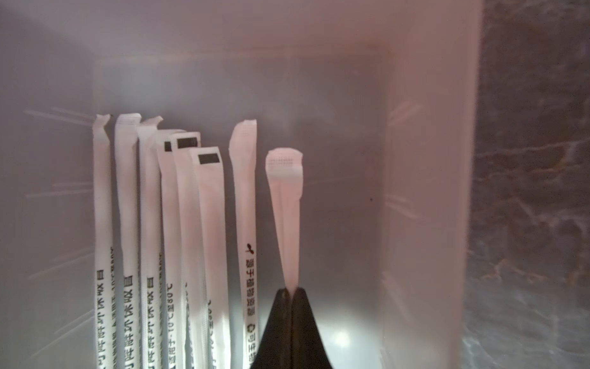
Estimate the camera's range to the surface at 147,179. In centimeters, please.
Roughly 10.1 centimeters.
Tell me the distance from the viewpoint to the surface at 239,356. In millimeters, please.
Roughly 121 millimeters.
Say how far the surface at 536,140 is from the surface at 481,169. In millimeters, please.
Roughly 25 millimeters.
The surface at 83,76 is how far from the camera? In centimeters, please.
Roughly 11.1 centimeters.
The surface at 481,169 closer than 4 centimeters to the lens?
No.
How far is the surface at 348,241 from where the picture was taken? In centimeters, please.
Roughly 11.1 centimeters.
